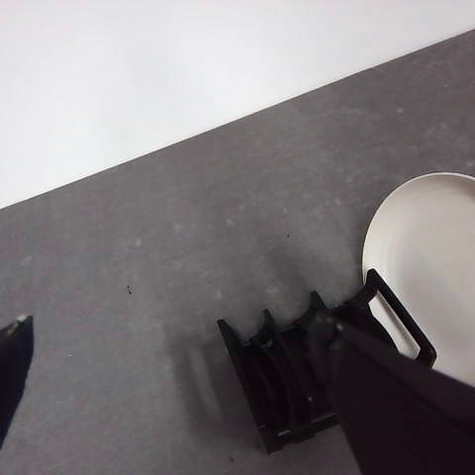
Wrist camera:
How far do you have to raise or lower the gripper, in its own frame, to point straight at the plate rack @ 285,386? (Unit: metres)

down by 0.240 metres

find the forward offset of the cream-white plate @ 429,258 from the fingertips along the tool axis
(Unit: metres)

0.309 metres

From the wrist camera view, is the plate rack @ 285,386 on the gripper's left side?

no

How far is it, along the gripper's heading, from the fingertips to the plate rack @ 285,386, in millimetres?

273 millimetres

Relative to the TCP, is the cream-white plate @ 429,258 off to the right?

yes

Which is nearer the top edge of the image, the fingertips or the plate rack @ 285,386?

the fingertips

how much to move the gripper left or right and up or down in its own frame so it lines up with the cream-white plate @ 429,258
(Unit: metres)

right by 0.261 metres and down by 0.109 metres

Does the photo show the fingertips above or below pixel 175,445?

above

